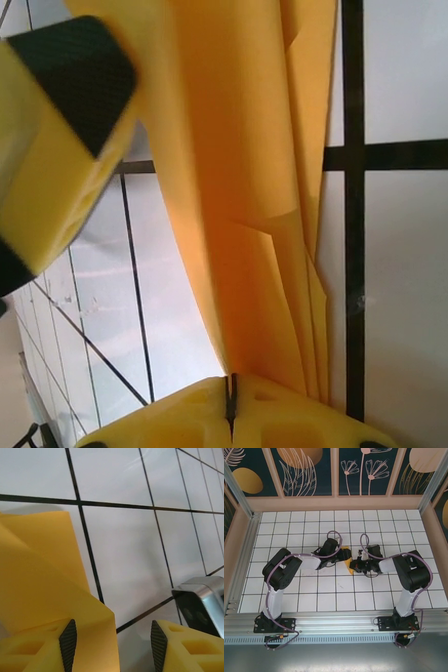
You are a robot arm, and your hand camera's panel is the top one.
Operator: The paper at (245,205) — how much sideways and how much up or down to line up? Round it.
Robot: The horizontal and vertical correction to target the paper at (245,205) is 0 centimeters right and 4 centimeters up.
Operator: Looking at this photo, what's the depth of the paper at (245,205)? Round it.
Robot: The paper at (245,205) lies at roughly 8 centimeters from the camera.
